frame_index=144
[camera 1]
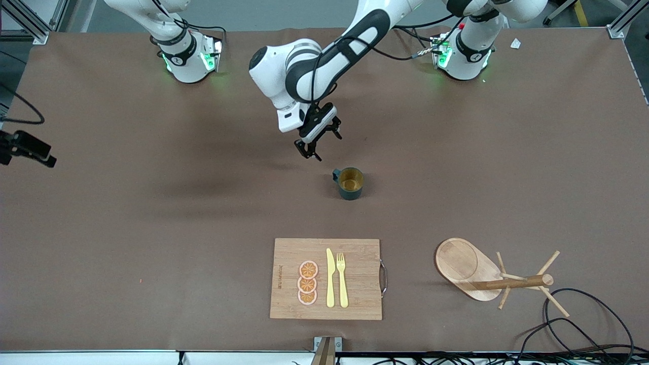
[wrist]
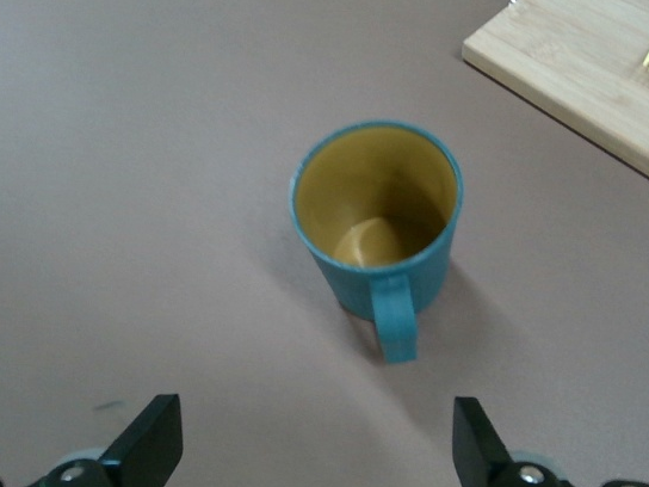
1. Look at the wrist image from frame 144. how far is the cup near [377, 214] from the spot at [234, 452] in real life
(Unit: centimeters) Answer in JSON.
{"answer_cm": 17.3}
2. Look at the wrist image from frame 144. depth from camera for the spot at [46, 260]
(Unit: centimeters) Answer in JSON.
{"answer_cm": 35.6}
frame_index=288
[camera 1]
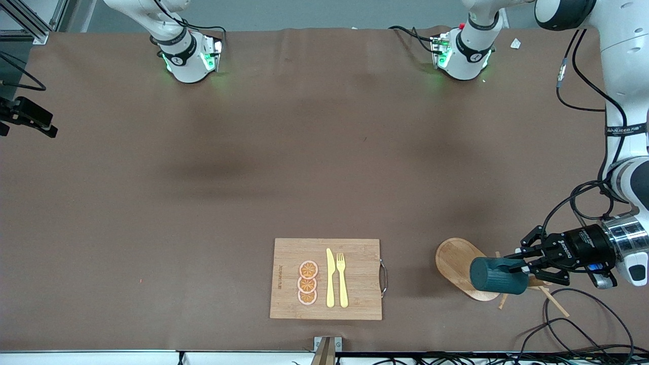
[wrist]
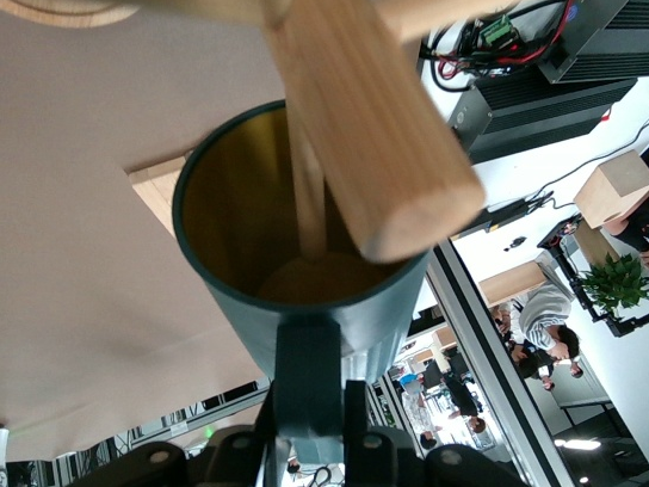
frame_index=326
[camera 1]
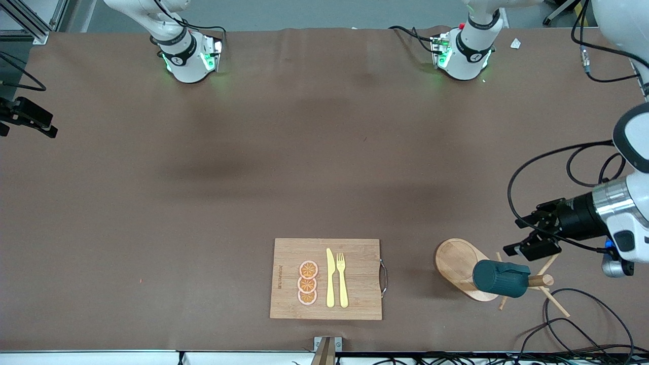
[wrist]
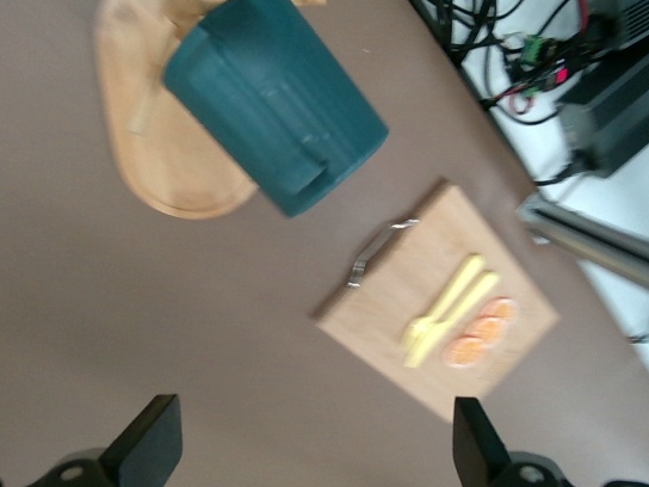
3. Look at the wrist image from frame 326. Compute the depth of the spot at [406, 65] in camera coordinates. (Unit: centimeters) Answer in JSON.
{"answer_cm": 49.7}
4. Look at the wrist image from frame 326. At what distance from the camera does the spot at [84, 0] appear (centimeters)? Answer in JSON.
{"answer_cm": 38.6}
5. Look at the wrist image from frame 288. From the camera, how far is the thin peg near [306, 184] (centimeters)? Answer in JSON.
{"answer_cm": 14.4}
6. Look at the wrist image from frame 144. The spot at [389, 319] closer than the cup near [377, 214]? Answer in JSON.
{"answer": true}
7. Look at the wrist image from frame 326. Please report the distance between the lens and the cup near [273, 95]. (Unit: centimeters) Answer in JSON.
{"answer_cm": 20.9}
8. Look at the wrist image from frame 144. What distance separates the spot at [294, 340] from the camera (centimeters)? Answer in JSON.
{"answer_cm": 29.4}
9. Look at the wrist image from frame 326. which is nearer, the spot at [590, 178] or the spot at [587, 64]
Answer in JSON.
{"answer": "spot at [587, 64]"}
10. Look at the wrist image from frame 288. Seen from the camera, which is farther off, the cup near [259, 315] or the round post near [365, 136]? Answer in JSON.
{"answer": "cup"}
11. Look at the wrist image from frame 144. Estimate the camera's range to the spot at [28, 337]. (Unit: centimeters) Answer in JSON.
{"answer_cm": 33.0}
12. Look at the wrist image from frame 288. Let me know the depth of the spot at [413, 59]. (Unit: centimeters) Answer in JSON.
{"answer_cm": 49.0}
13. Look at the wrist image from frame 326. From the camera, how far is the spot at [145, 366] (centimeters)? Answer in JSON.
{"answer_cm": 52.3}
